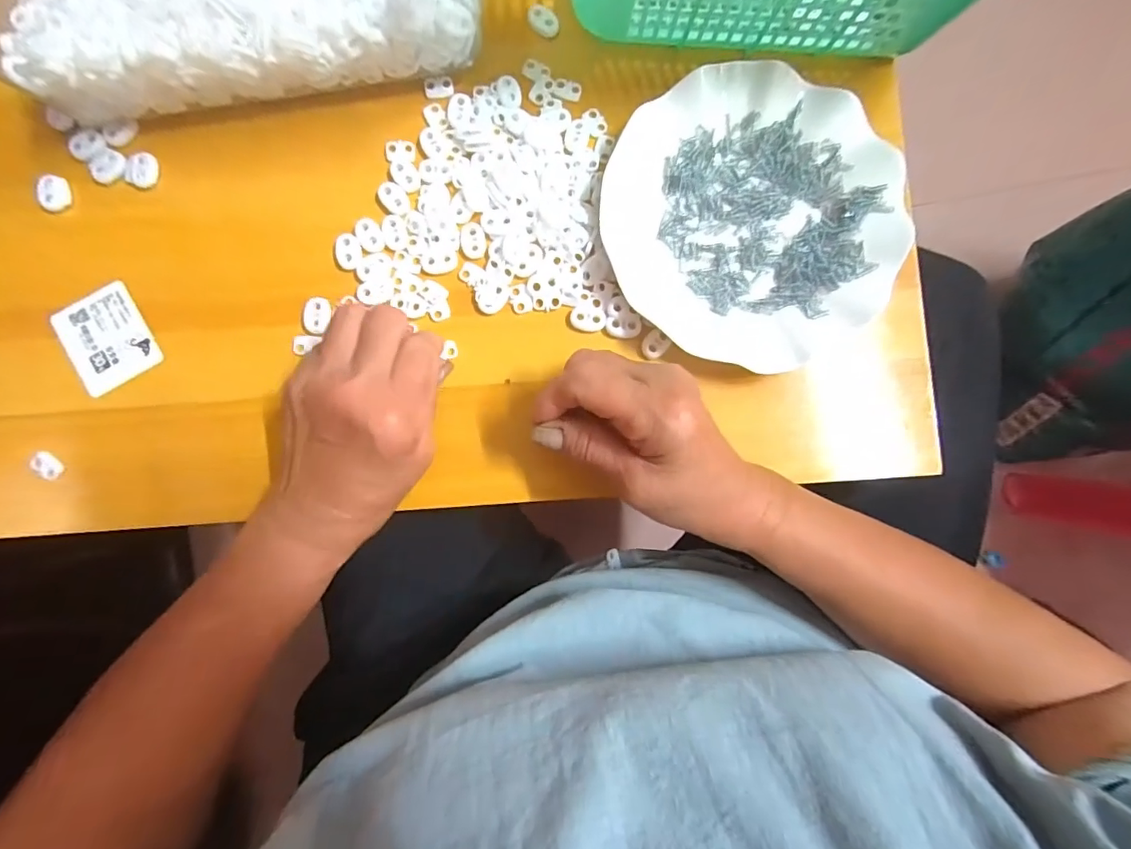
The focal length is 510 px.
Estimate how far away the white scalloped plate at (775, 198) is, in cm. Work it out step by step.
Edges: (597, 216), (910, 216)
True span ≈ 19.5 cm
Span in the image = 910 - 597 = 313 px
Distance = focal length × true span / span in the image = 510 × 19.5 / 313 = 31.8 cm
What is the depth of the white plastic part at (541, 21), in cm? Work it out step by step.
Edges: (543, 4), (543, 37)
True span ≈ 2.2 cm
Span in the image = 37 - 4 = 33 px
Distance = focal length × true span / span in the image = 510 × 2.2 / 33 = 34.0 cm
